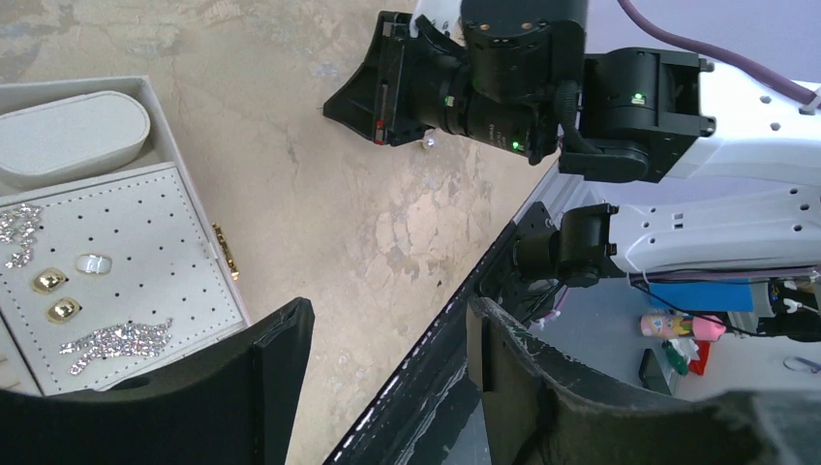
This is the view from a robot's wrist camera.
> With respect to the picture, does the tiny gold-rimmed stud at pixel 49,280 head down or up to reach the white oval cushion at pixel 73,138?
Up
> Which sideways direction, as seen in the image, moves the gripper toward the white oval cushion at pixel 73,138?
Left
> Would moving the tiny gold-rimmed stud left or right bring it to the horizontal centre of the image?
Right
